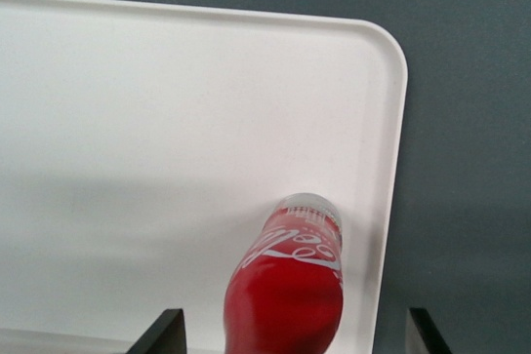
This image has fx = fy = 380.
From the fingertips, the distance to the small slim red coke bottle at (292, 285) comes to 0.7 in.
